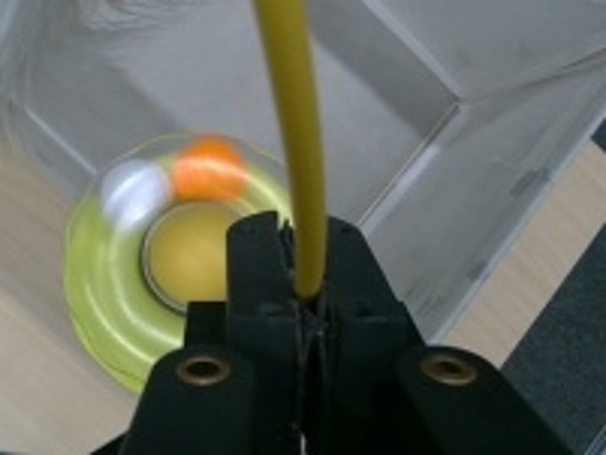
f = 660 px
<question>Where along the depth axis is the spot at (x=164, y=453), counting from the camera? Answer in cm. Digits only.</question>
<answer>6.0</answer>
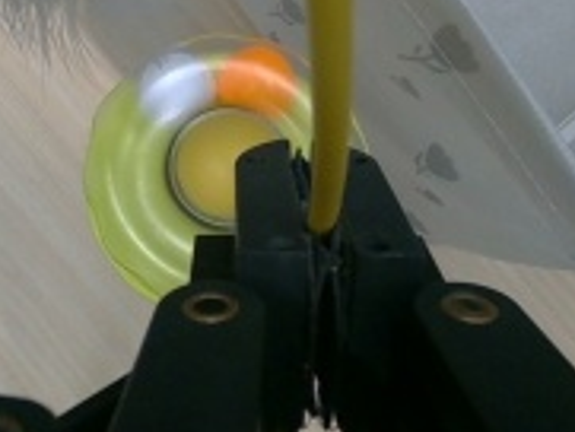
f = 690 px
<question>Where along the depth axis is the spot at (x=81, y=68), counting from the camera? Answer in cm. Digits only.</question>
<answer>38.0</answer>
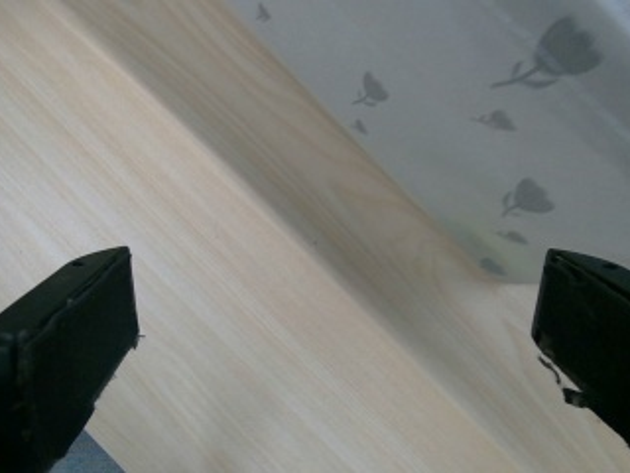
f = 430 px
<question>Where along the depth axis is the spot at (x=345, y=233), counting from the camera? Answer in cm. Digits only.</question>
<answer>31.0</answer>
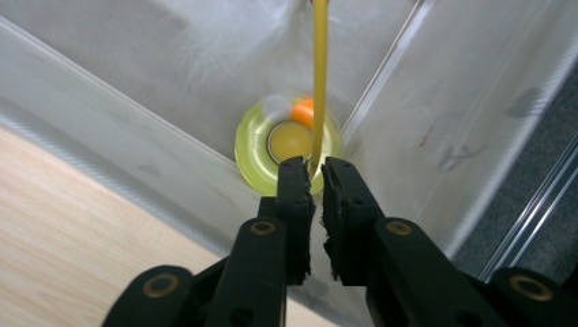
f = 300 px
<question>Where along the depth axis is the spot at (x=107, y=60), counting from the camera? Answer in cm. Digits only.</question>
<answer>27.3</answer>
